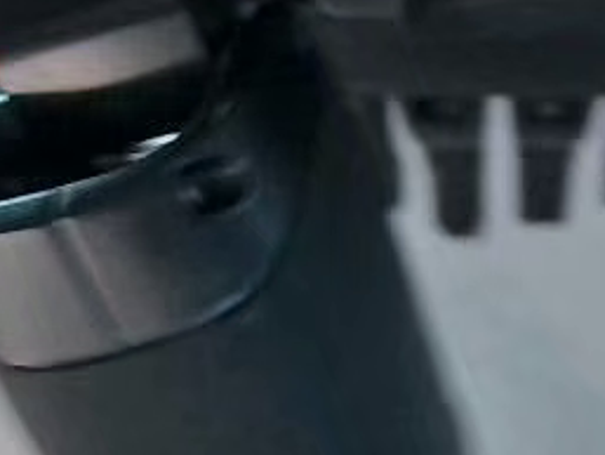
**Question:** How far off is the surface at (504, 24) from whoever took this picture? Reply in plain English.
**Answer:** The surface at (504, 24) is at a depth of 6.8 centimetres.

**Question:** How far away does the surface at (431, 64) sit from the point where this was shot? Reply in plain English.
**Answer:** The distance from the camera to the surface at (431, 64) is 8.0 centimetres.

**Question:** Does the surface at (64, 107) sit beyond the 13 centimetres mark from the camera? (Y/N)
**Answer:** N

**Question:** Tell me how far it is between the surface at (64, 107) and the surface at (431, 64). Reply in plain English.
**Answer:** The distance from the surface at (64, 107) to the surface at (431, 64) is 3.7 centimetres.

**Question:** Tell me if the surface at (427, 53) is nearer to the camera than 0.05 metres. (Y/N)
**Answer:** N

